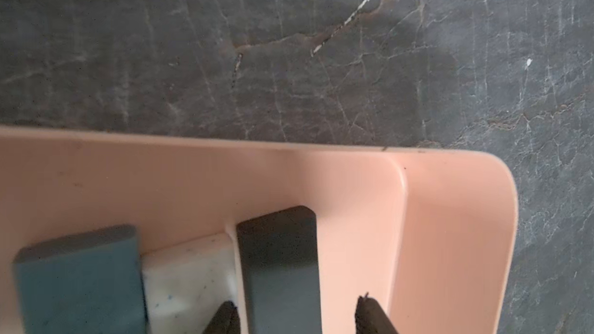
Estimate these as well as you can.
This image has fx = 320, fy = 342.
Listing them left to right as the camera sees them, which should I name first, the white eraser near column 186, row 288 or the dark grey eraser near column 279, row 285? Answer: the white eraser
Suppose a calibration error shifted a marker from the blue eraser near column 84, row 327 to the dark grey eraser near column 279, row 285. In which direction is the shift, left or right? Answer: right
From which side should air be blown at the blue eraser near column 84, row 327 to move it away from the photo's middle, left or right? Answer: right
